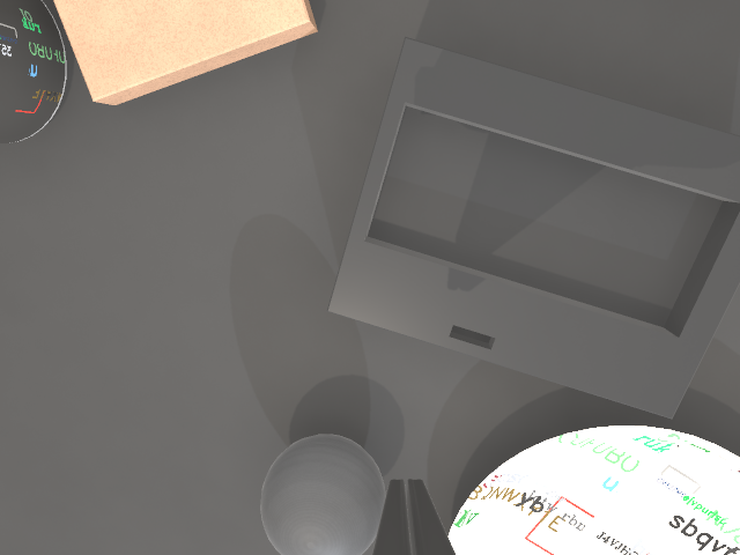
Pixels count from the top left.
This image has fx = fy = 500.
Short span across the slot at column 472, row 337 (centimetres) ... 0.5 centimeters
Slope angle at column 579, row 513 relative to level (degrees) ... 0°
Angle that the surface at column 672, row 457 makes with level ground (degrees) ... 35°
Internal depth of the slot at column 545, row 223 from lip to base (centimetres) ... 1.2 centimeters
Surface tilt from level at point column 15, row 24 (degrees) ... 90°
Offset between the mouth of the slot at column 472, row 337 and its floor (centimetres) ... 0.7 centimeters
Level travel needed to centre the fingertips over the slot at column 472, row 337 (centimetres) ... 2.9 centimeters
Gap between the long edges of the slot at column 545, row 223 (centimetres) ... 5.1 centimeters
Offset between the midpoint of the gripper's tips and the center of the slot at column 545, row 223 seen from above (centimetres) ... 7.8 centimeters
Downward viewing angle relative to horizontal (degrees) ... 76°
